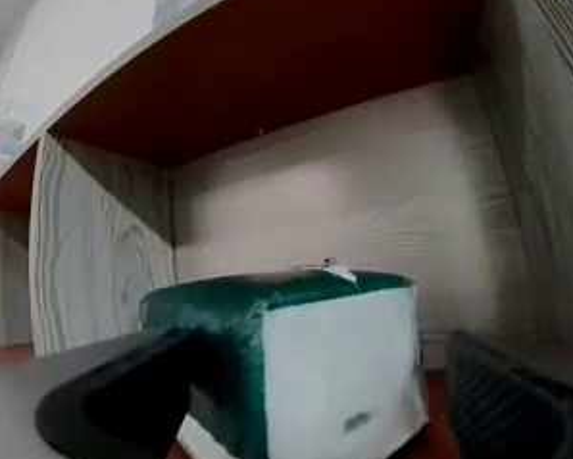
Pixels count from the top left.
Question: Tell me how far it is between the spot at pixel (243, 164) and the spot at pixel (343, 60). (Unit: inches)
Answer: 5.2 in

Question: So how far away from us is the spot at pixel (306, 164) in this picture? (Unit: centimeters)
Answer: 22.9 cm

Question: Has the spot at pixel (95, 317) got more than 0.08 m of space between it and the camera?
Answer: Yes

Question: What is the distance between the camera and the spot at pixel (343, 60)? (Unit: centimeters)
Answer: 15.7 cm

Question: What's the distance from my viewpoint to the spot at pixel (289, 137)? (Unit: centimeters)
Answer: 23.6 cm

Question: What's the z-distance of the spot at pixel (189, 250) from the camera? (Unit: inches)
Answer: 11.1 in

